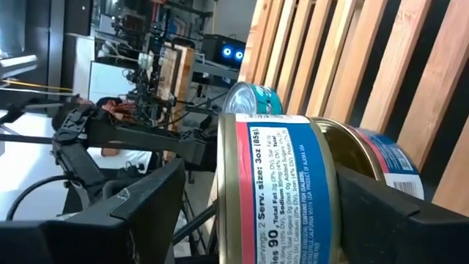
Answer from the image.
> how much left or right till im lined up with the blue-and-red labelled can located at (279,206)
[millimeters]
5 millimetres to the right
